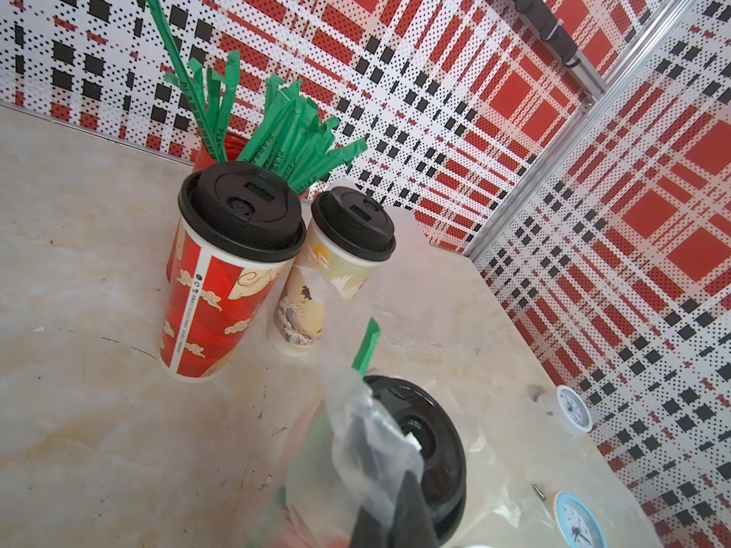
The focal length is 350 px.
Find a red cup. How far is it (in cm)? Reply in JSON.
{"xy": [242, 232], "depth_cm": 23.1}
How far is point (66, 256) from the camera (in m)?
0.34
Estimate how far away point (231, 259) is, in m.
0.24
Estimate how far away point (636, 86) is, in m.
0.74
